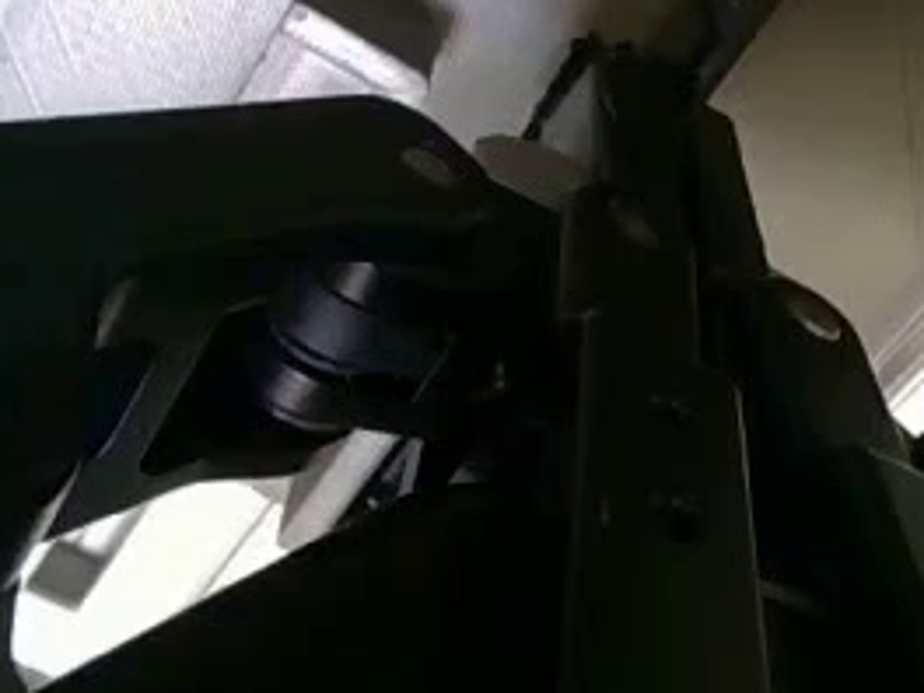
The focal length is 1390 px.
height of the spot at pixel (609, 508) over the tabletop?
9.2cm

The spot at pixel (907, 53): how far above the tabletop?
0.0cm

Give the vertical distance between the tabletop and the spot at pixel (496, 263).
5.8cm

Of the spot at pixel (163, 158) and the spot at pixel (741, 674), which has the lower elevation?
The spot at pixel (163, 158)

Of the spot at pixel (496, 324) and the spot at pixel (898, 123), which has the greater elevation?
The spot at pixel (496, 324)

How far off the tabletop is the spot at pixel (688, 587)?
9.7cm

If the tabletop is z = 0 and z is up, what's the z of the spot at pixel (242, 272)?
7.2cm

